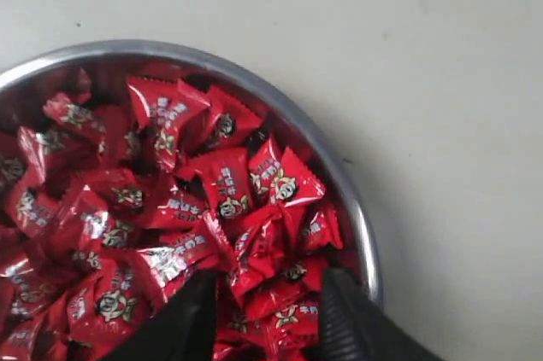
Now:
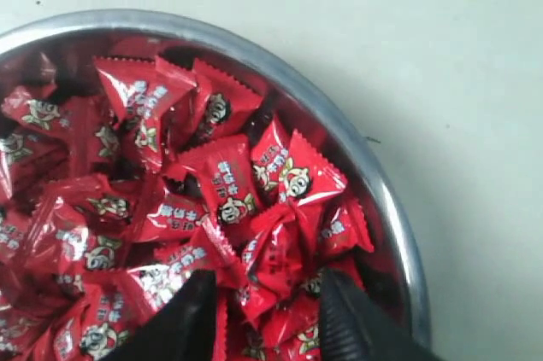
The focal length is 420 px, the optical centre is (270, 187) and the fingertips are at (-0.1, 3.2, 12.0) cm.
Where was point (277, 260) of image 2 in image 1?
[264, 249]
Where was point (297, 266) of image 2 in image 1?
[280, 255]
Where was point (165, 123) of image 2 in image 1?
[182, 133]
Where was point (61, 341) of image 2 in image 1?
[74, 306]
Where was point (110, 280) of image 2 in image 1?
[123, 257]
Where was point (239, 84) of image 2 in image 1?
[245, 108]
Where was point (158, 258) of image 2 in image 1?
[164, 242]
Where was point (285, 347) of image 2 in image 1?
[264, 323]
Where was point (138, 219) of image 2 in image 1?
[149, 209]
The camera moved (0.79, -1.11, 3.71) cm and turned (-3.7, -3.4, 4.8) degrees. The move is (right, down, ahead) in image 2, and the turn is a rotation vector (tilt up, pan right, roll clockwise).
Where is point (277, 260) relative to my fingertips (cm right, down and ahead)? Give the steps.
Same point in image 1: (264, 249)
Lens distortion: small
Without the rotation = (264, 249) rotated by (3.7, 3.4, -4.8) degrees = (293, 221)
Disparity in y = 221 - 260 = -39 px
Pixels from centre = 221 - 187 = 34 px
Depth = (focal length · move down - pixels from centre · move ahead) / disparity = (420 · (-1.11) - 34 · 3.71) / (-39) = (-466.2 - 126.14) / (-39) = -592.34 / (-39) = 15.2 cm
Right of the camera = (x - centre x) · depth / focal length = (277 - 270) · 15.2 / 420 = 0.3 cm
Down from the camera = (y - centre y) · depth / focal length = (260 - 187) · 15.2 / 420 = 2.6 cm
Offset = (right, down, depth) - fingertips = (0.3, 2.6, 15.2) - (-0.1, 3.2, 12.0) = (0.4, -0.6, 3.2) cm
Between the fingers? no
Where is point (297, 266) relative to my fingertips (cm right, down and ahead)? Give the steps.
Same point in image 1: (280, 255)
Lens distortion: small
Without the rotation = (280, 255) rotated by (3.7, 3.4, -4.8) degrees = (309, 226)
Disparity in y = 226 - 266 = -40 px
Pixels from centre = 226 - 187 = 39 px
Depth = (focal length · move down - pixels from centre · move ahead) / disparity = (420 · (-1.11) - 39 · 3.71) / (-40) = (-466.2 - 144.69) / (-40) = -610.89 / (-40) = 15.3 cm
Right of the camera = (x - centre x) · depth / focal length = (297 - 270) · 15.3 / 420 = 1.0 cm
Down from the camera = (y - centre y) · depth / focal length = (266 - 187) · 15.3 / 420 = 2.9 cm
Offset = (right, down, depth) - fingertips = (1.0, 2.9, 15.3) - (-0.1, 3.2, 12.0) = (1.1, -0.3, 3.3) cm
Between the fingers? no
